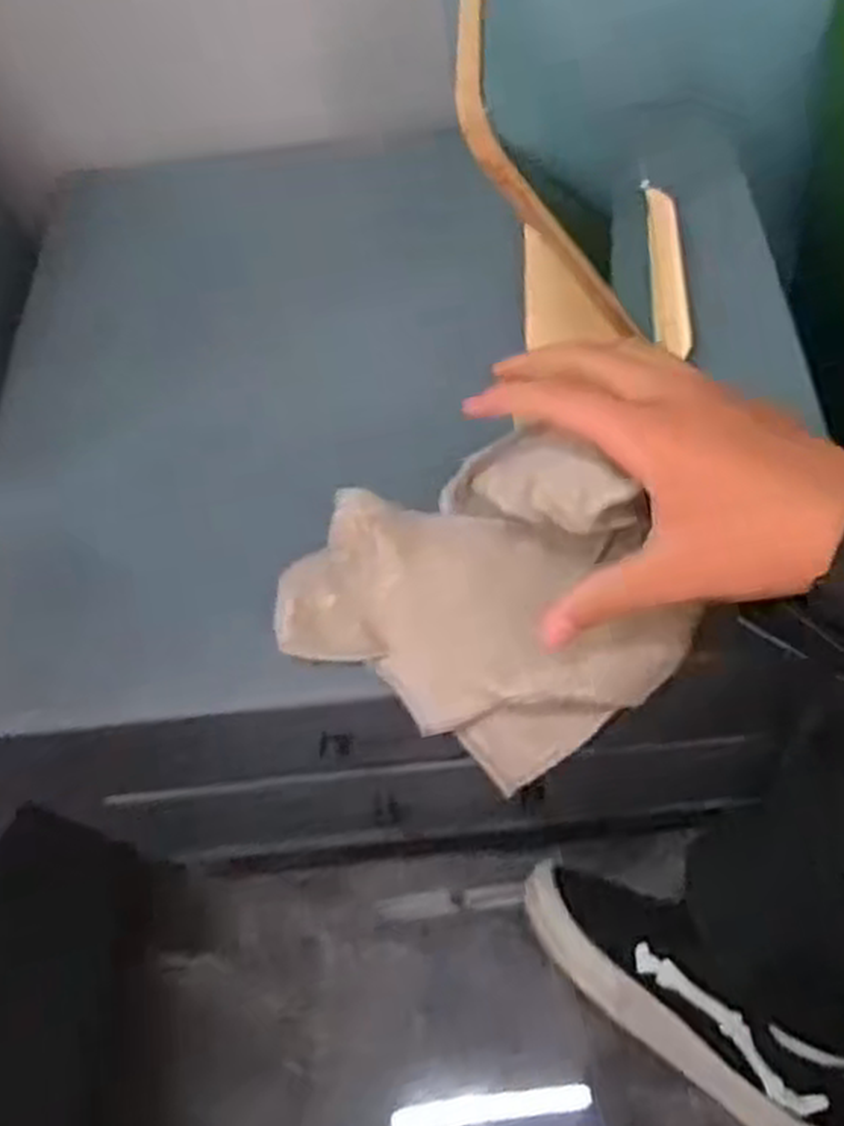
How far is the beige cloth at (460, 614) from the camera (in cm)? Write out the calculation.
Opposite edges: (340, 491), (652, 695)
Real size ~ 16.6 cm
Apparent size = sqrt((652 - 340)**2 + (695 - 491)**2) = 373 px
Focal length ~ 980 px
Distance = focal length * real size / apparent size = 980 * 16.6 / 373 = 43.6 cm
